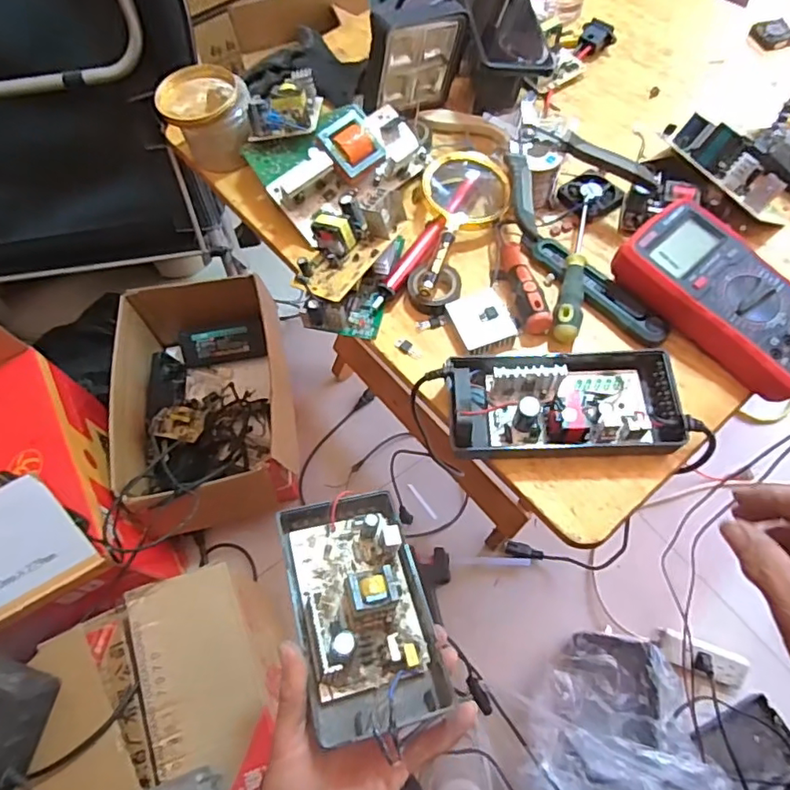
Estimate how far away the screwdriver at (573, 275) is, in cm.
51.3
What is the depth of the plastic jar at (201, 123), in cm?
60.4
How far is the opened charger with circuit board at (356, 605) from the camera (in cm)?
41.2
